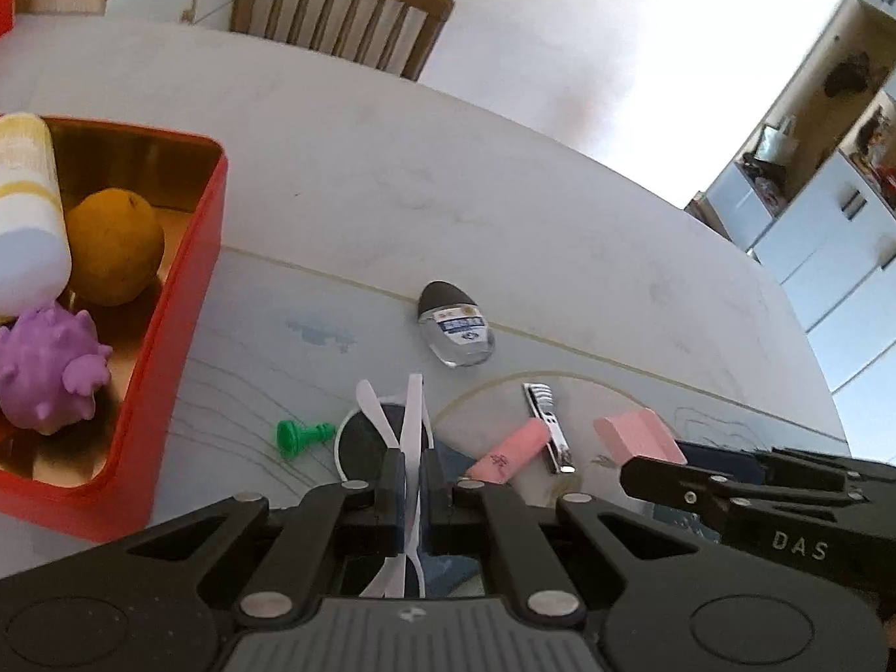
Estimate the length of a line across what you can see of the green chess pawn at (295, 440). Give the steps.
True span ≈ 2.5 cm
Edge pixels: (275, 440), (331, 440)
Apparent span = 331 − 275 = 56 px
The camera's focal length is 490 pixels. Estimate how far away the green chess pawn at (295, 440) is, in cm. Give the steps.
Depth = focal length × true span ÷ apparent span = 490 × 2.5 ÷ 56 = 21.9 cm
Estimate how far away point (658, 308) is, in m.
0.37
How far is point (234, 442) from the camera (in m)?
0.20
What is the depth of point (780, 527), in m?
0.11
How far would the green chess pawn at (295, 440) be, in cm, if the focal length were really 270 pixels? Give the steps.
Depth = focal length × true span ÷ apparent span = 270 × 2.5 ÷ 56 = 12.1 cm
